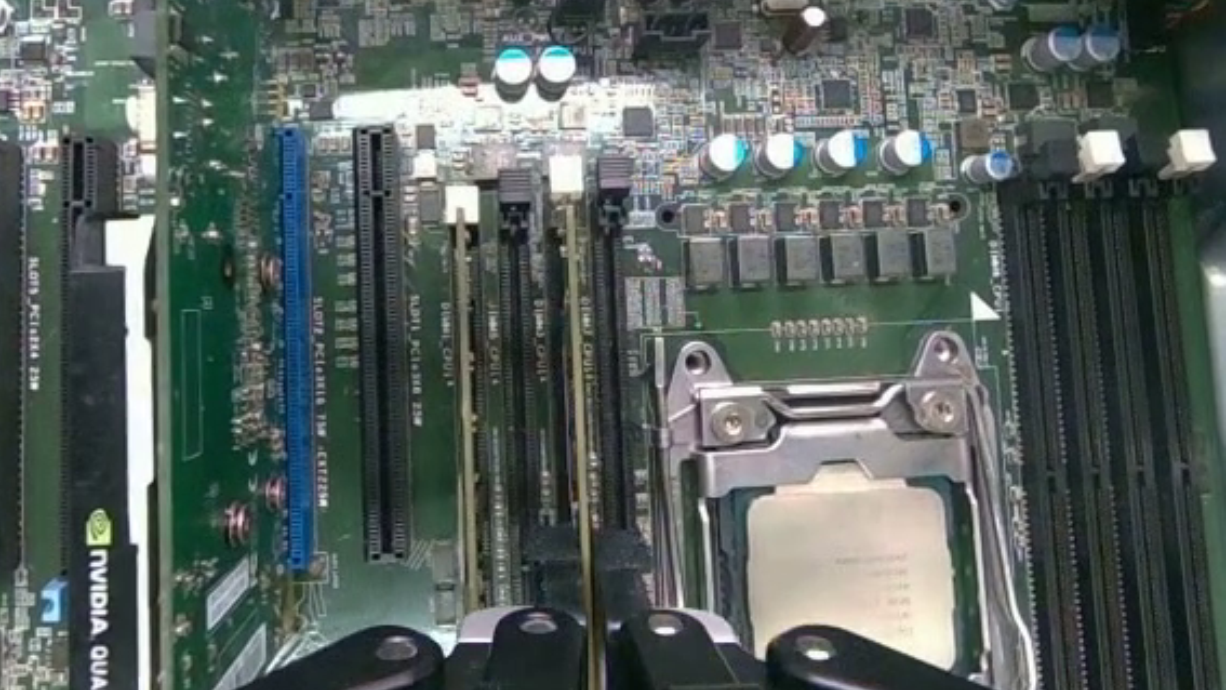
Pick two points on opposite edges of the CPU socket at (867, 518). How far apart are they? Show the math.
Physical size ≈ 7.6 cm
Opposite edges: (656, 526), (1004, 514)
Apparent size = √((1004 - 656)² + (526 - 514)²) = 348 px
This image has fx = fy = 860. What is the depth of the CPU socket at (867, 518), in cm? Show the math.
Distance from the camera = focal length · physical size / apparent size = 860 · 7.6 / 348 = 18.8 cm
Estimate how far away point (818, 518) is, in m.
0.18
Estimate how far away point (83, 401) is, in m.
0.11
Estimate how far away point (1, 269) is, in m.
0.18
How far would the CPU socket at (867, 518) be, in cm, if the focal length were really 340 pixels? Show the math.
Distance from the camera = focal length · physical size / apparent size = 340 · 7.6 / 348 = 7.4 cm
